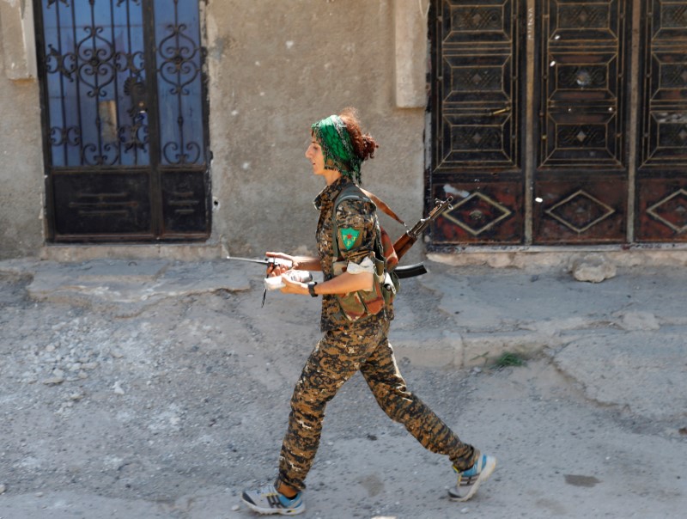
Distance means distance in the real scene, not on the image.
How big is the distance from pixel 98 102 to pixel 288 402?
2.81 metres

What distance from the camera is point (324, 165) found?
11.9ft

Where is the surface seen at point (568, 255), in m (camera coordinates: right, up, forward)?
(1.65, 0.03, 6.53)

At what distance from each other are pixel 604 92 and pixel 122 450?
165 inches

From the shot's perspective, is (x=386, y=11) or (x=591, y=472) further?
(x=386, y=11)

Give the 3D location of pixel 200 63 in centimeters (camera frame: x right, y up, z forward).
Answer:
(-103, 141, 638)

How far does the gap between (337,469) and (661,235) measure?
347cm

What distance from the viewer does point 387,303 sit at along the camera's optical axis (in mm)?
3758

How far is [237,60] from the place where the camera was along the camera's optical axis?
6324mm

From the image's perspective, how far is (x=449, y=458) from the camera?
402 centimetres

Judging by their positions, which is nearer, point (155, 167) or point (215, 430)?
point (215, 430)

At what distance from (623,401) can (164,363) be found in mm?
2706

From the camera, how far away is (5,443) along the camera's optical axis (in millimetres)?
4633

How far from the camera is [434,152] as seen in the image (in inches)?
255

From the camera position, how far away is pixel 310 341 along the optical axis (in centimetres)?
557

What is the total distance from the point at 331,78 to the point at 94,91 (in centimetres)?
174

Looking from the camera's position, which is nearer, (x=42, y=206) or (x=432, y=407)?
(x=432, y=407)

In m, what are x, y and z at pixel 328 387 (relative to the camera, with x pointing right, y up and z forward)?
(-0.06, -0.53, 3.65)

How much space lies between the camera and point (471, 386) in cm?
530

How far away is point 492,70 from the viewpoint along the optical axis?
641 centimetres

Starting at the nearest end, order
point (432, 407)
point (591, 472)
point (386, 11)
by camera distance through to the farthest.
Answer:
1. point (591, 472)
2. point (432, 407)
3. point (386, 11)

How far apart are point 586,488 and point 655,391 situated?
1.19 meters

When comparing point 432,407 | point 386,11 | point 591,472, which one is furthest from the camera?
point 386,11
